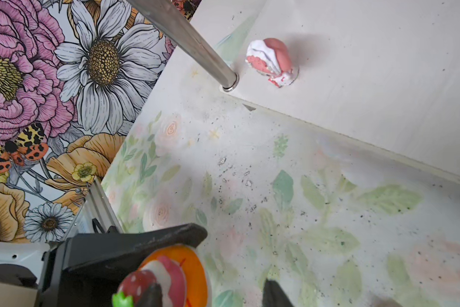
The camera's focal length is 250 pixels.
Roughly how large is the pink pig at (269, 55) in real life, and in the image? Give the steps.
Physical span ≈ 6.8 cm
Opposite edges: (252, 41), (296, 78)
Span in pixels = √((296 - 252)² + (78 - 41)²) = 57 px
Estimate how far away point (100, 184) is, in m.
0.701
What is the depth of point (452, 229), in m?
0.216
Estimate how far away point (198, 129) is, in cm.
49.3
